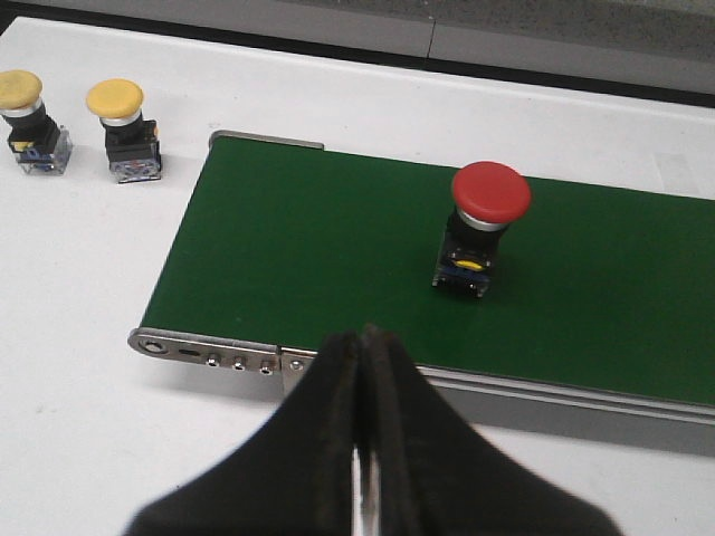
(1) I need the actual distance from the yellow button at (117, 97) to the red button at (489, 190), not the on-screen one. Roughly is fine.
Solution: 27 centimeters.
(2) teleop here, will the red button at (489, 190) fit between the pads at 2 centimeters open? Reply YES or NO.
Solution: NO.
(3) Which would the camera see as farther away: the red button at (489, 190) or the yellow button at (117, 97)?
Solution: The yellow button.
